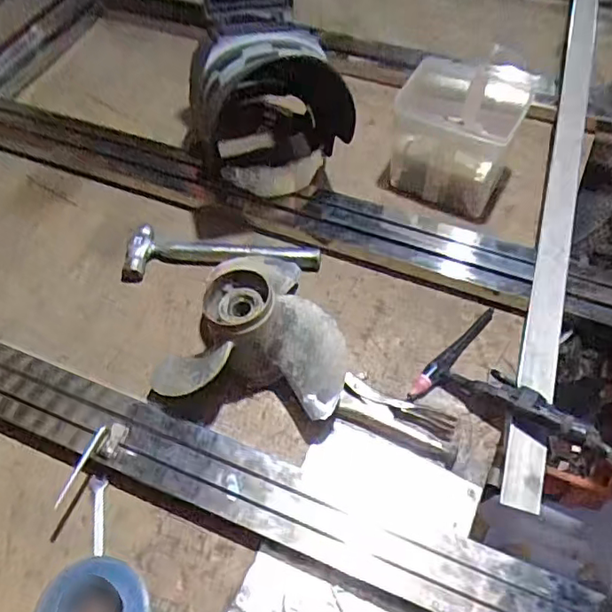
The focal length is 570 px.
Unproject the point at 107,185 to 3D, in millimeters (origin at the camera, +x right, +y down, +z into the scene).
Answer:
(-286, -174, 827)

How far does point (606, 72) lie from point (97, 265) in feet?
3.324

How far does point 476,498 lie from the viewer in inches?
24.58

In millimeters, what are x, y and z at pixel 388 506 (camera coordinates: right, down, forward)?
(86, 210, 599)

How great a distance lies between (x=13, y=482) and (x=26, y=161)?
0.461 metres

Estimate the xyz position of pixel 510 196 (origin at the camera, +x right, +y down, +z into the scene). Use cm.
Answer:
(30.0, -16.1, 83.9)

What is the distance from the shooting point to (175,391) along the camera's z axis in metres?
0.619

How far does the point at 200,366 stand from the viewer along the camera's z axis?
61.9cm

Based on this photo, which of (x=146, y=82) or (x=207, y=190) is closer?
(x=207, y=190)

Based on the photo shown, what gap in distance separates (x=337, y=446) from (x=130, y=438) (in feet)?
0.750

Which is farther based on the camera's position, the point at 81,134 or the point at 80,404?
the point at 81,134

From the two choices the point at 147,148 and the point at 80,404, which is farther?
the point at 147,148

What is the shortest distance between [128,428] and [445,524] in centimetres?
35.6

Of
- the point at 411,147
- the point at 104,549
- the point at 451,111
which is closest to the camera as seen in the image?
the point at 104,549

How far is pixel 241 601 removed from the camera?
570mm

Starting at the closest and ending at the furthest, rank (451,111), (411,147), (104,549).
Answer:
(104,549)
(411,147)
(451,111)

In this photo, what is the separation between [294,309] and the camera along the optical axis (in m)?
0.629

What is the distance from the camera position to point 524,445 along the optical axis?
0.632 metres

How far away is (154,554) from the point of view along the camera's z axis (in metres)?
0.597

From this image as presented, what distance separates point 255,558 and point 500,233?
0.565 metres

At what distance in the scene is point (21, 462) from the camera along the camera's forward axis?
0.643 metres

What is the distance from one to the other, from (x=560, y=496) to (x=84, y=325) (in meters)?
1.148

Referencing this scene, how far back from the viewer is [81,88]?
1043 mm
